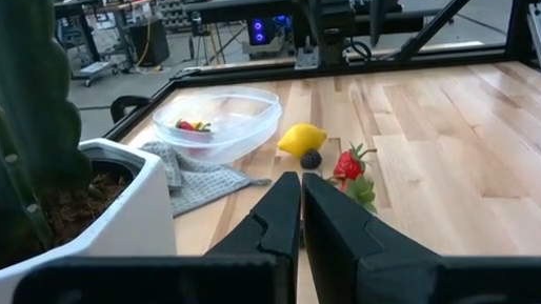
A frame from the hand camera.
### So in this frame, is the cactus located at (7,159) off to the right or the left of the gripper?
Options: right | left
left

### Keeping the cactus located at (7,159) where it is, which way must the dark berry located at (312,159) be moved to reach it, right or left?
Options: right | left
left

### Seen from the camera, does the cactus located at (7,159) have to move closer or farther to get over to the dark berry located at (312,159)?
Options: farther | closer
farther

